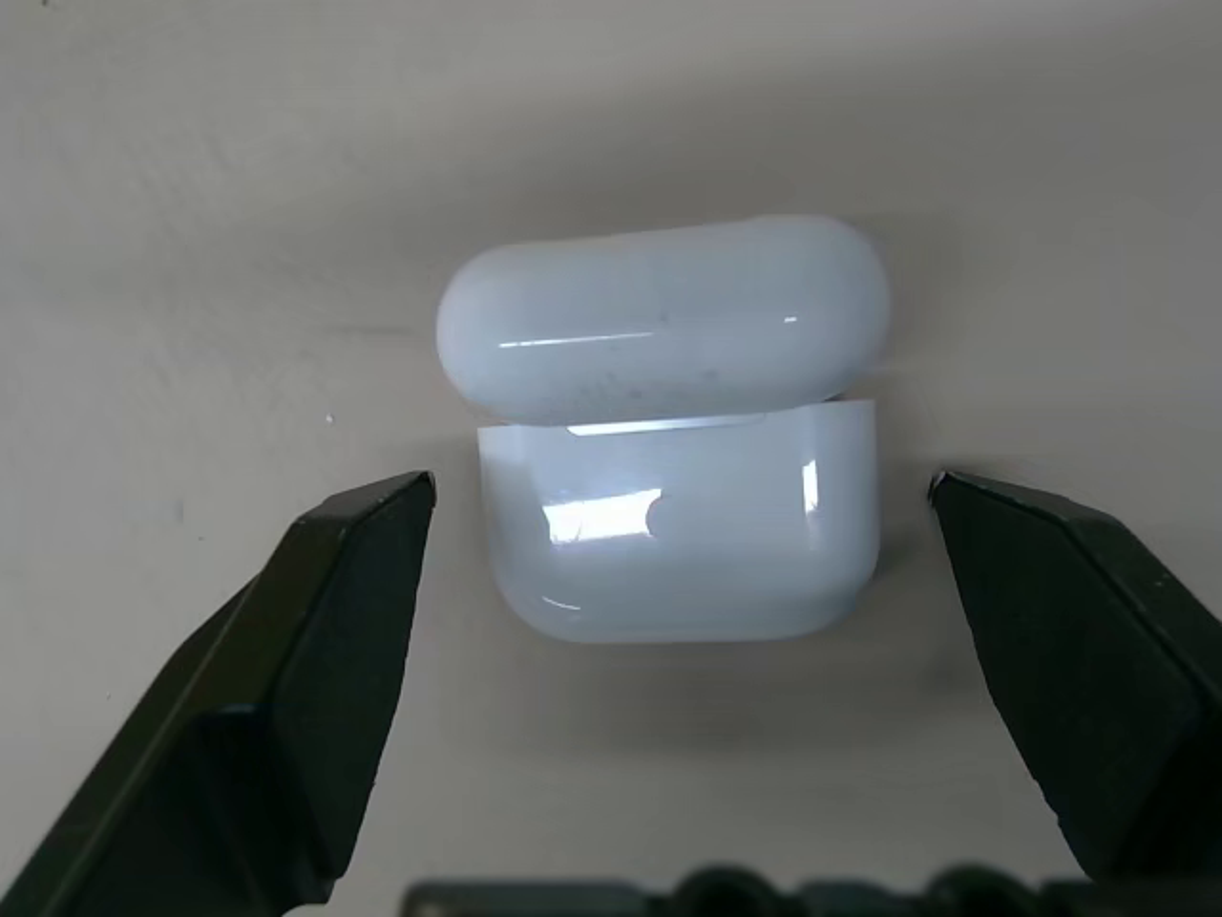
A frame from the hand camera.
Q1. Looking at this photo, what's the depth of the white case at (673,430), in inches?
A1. 3.5

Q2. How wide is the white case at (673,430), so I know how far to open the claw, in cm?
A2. 4.7

